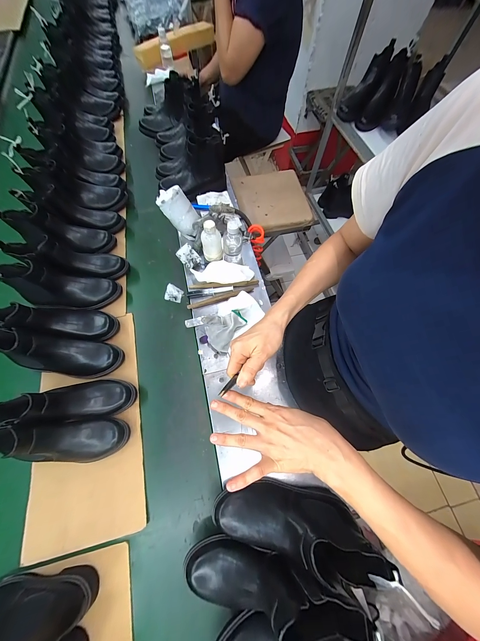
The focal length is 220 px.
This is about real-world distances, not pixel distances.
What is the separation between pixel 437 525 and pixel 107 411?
61.0 centimetres

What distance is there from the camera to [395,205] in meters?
0.219

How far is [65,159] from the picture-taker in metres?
0.750

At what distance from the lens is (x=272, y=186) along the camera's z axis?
92.4 centimetres

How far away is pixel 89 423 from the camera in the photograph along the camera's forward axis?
510mm

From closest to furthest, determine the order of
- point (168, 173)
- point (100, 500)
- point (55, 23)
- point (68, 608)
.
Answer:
point (68, 608) → point (100, 500) → point (168, 173) → point (55, 23)

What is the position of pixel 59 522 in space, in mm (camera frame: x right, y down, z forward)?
(-378, 423, 459)

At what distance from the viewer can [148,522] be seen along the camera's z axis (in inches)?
19.13

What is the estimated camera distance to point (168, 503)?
0.502 meters

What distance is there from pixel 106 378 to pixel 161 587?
1.513 ft

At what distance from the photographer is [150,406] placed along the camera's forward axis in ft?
1.922

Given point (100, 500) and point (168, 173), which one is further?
point (168, 173)

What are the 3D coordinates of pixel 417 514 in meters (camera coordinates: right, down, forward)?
(0.188, 0.205, 0.232)

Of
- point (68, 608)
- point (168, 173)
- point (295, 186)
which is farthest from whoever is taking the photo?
point (295, 186)

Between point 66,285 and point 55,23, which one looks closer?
point 66,285

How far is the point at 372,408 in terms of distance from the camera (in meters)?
0.297

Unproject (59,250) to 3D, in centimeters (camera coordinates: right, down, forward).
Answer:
(-50.1, -19.3, 60.9)

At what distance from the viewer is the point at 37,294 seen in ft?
1.987

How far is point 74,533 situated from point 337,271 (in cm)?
73.9

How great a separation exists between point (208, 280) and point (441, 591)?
64.1 centimetres

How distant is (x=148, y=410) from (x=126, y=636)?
0.404m

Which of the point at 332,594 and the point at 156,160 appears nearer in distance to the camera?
the point at 332,594

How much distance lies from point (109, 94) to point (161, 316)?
3.987 ft
